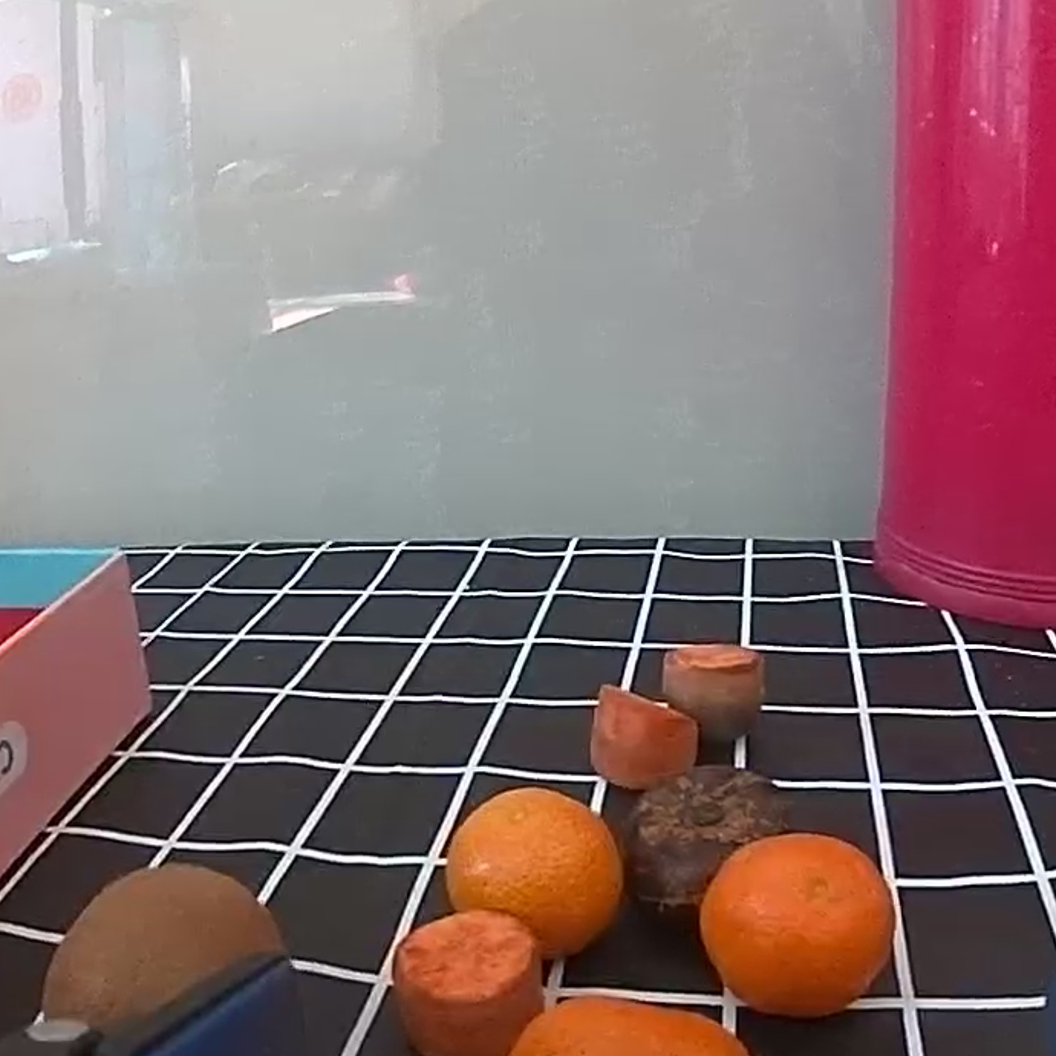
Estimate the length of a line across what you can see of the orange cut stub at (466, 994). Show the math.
Actual size ≈ 3.0 cm
Endpoints: (392, 994), (544, 994)
Size in pixels = 544 - 392 = 152 px
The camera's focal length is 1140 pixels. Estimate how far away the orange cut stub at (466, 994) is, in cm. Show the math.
Depth = focal length * actual size / size in pixels = 1140 * 3.0 / 152 = 22.5 cm
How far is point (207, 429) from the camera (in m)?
0.53
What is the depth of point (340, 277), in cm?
49.9
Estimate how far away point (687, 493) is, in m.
0.53
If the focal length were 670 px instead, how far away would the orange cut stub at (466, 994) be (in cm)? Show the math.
Depth = focal length * actual size / size in pixels = 670 * 3.0 / 152 = 13.2 cm
